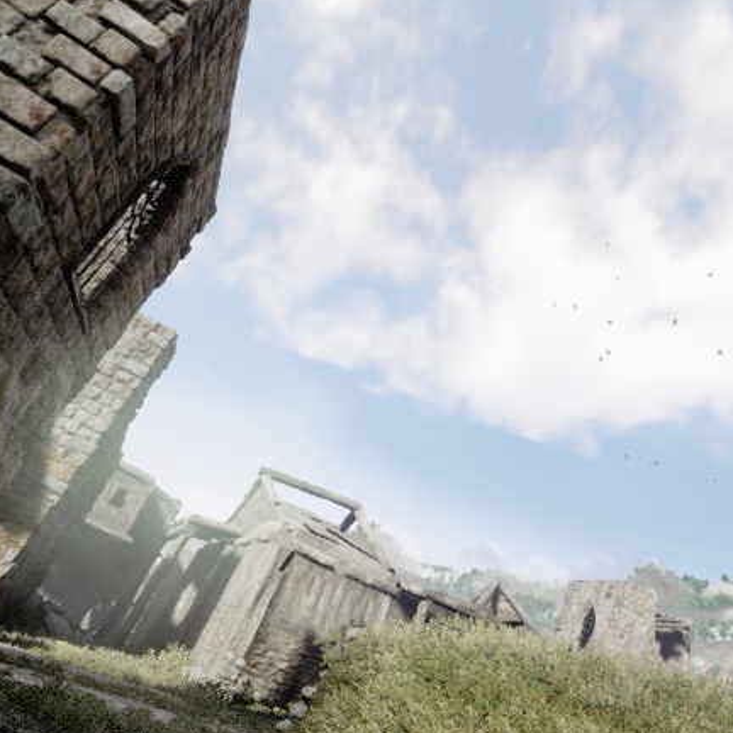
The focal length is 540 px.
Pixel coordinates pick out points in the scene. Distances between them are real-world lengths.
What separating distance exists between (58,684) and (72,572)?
59.1ft

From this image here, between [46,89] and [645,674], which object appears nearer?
[645,674]

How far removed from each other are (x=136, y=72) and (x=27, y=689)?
10.6 meters

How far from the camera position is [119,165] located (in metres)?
6.89

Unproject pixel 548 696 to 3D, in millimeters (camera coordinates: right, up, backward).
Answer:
(1412, -2570, -4104)

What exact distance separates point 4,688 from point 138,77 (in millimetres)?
10419

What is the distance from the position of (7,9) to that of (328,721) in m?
7.93

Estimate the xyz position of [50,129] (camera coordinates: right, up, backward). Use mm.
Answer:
(-3161, 2344, -5524)

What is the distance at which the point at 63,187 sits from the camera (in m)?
5.92

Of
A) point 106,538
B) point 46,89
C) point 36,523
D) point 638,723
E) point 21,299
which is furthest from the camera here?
point 106,538

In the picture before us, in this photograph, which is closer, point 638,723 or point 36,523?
point 638,723

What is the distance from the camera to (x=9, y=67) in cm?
554

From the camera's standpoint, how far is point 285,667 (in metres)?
17.5

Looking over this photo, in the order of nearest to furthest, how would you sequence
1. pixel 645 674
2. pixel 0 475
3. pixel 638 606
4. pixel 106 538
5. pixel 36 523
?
pixel 645 674 < pixel 0 475 < pixel 36 523 < pixel 106 538 < pixel 638 606

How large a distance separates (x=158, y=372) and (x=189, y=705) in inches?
428

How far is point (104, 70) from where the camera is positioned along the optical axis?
5.91 meters

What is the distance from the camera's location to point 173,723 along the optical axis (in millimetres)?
10935

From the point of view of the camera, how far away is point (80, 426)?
16492mm

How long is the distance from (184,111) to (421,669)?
25.4 feet

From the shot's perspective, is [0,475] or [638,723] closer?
[638,723]

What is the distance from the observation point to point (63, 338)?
27.0 ft

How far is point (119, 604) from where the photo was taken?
935 inches

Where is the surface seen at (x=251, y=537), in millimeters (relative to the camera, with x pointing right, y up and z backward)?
(-4460, -6681, -20820)
